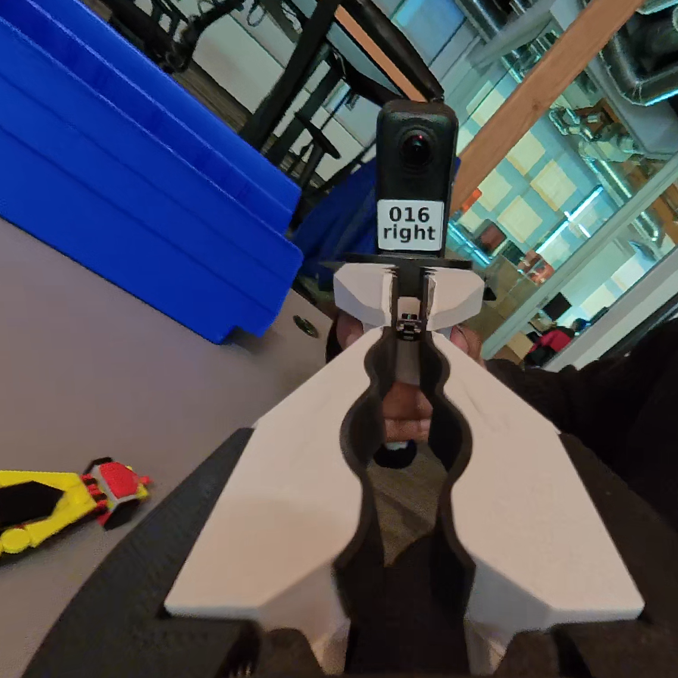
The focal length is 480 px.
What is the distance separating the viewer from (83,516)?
0.210 meters

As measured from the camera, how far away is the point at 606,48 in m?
3.395

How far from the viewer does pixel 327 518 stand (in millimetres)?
75

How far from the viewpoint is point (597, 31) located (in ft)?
7.830

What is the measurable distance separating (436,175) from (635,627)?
0.860 ft

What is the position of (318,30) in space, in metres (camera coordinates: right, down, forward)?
(-0.025, -0.832, 1.451)

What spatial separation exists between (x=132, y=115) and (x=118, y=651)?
1.670ft

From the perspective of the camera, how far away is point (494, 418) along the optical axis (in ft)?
0.307

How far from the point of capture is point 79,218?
1.112ft

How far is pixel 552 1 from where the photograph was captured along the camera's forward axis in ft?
12.082

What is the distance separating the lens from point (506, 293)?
456.5cm

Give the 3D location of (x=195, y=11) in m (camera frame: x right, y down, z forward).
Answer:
(-1.260, -3.089, 5.307)

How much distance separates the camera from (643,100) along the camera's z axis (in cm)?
337.0

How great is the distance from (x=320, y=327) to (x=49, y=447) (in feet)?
1.193

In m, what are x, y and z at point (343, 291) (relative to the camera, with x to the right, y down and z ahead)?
(0.005, -0.016, 0.194)
